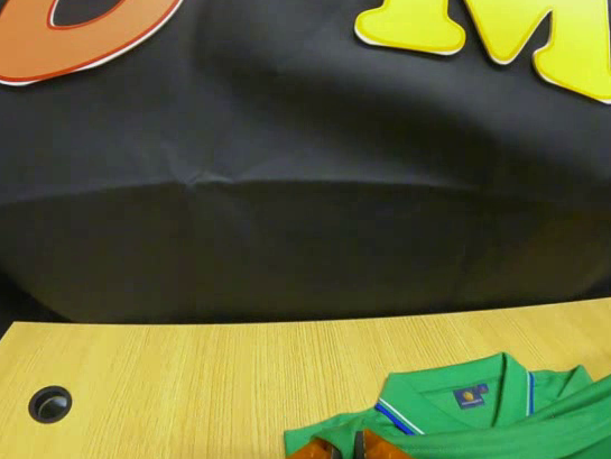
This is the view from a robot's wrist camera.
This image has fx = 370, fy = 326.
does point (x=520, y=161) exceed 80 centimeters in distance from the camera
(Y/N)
N

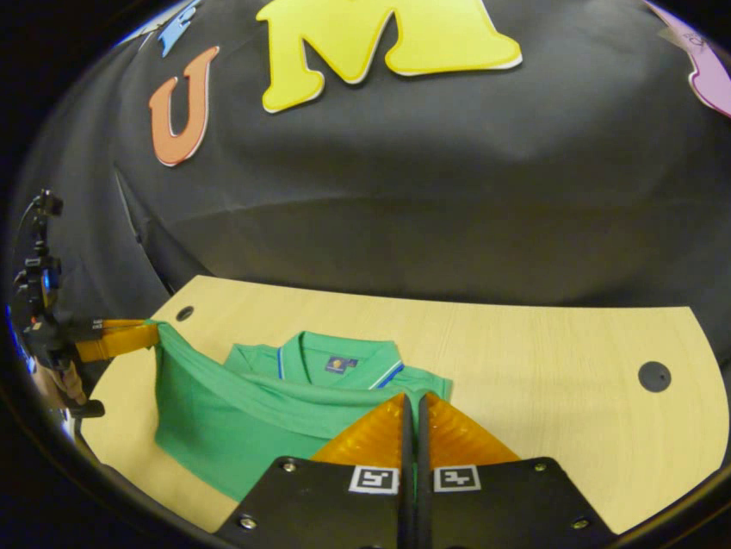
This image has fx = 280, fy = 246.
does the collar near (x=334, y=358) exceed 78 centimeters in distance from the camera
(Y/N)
N

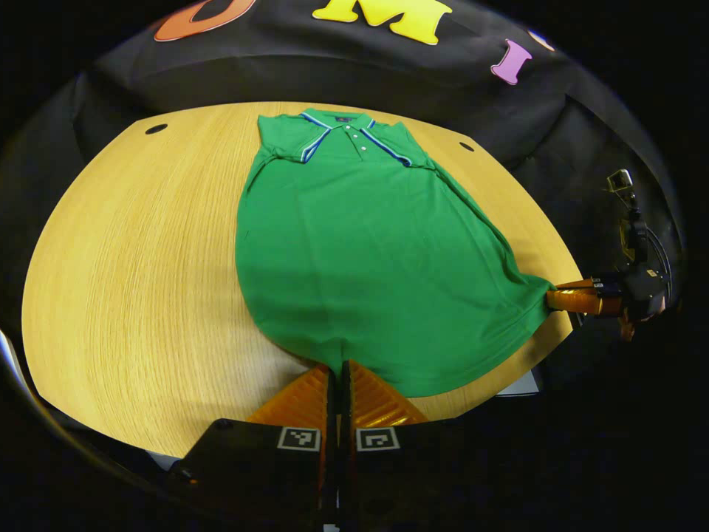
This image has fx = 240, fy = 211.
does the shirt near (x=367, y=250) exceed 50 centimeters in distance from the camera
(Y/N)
N

